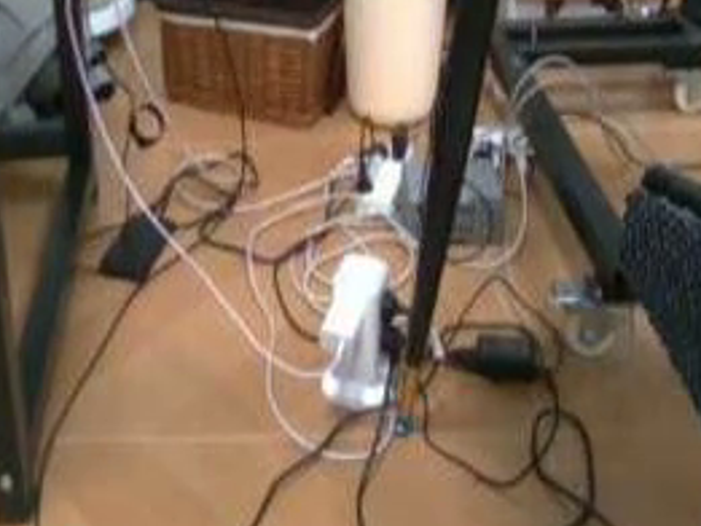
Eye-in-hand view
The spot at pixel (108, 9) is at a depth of 7.6 ft.
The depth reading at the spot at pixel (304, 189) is 6.0 ft.
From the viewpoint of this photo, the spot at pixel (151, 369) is 4.6 ft away.
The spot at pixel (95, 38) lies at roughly 7.5 ft from the camera.
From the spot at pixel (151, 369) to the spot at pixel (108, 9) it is 3.9 ft.
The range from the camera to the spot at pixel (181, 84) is 6.8 ft.
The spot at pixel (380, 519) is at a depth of 3.9 ft.
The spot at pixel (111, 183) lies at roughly 6.0 ft from the camera.
